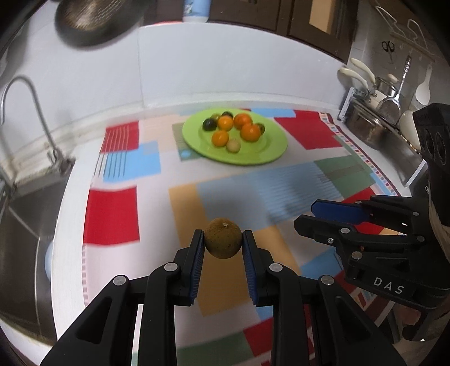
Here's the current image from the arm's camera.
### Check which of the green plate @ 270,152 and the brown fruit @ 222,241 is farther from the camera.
the green plate

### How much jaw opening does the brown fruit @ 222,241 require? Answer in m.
0.025 m

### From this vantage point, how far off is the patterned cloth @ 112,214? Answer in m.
0.206 m

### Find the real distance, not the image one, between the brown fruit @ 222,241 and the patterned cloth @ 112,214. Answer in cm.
18.6 cm

